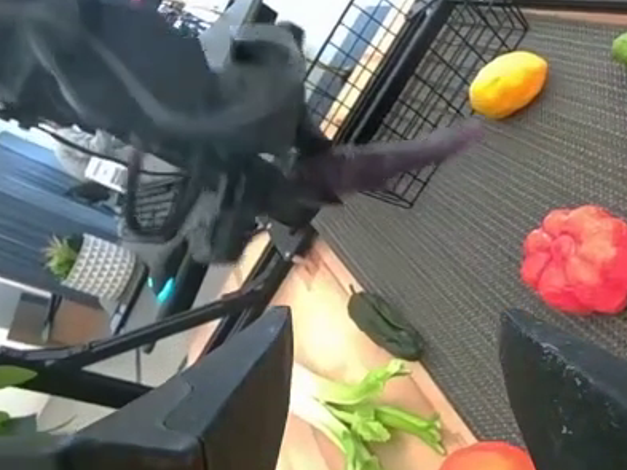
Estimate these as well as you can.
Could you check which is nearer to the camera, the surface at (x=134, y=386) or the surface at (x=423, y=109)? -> the surface at (x=423, y=109)
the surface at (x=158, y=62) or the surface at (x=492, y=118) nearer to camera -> the surface at (x=158, y=62)
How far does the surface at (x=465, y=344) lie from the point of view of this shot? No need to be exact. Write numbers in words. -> forty-five centimetres
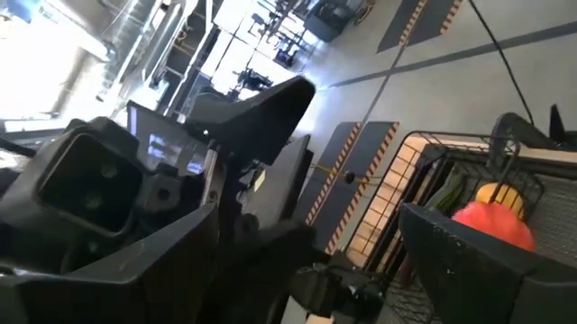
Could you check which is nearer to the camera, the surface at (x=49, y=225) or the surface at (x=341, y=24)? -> the surface at (x=49, y=225)
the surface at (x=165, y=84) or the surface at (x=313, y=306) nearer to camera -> the surface at (x=313, y=306)
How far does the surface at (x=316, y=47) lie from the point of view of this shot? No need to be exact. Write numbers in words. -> five hundred eighteen centimetres
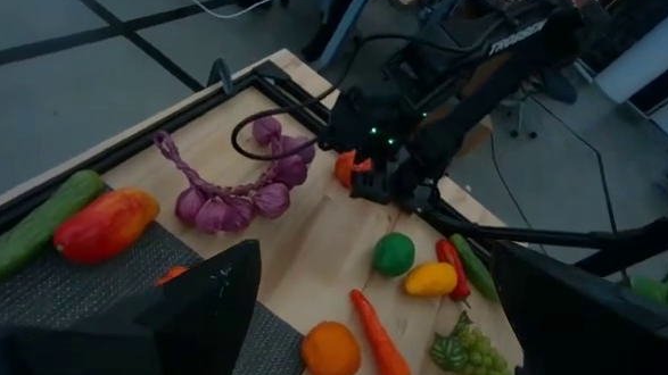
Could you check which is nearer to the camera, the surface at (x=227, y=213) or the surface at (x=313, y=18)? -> the surface at (x=227, y=213)
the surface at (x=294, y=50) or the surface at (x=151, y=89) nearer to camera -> the surface at (x=151, y=89)
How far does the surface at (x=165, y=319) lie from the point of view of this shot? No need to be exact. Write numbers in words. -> six centimetres
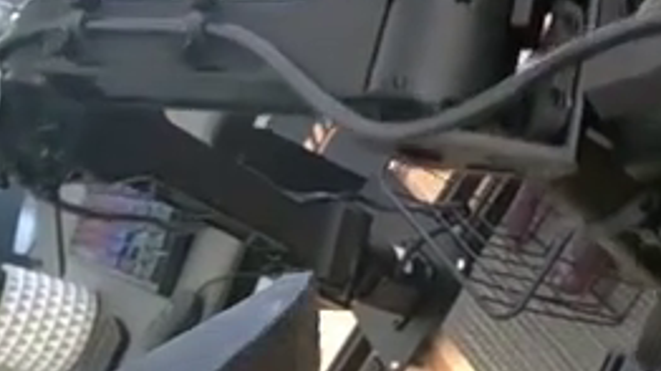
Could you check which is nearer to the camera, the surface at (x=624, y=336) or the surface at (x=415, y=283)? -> the surface at (x=624, y=336)
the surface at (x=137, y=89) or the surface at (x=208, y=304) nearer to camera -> the surface at (x=137, y=89)
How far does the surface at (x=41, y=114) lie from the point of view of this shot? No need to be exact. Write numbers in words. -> forty-three centimetres
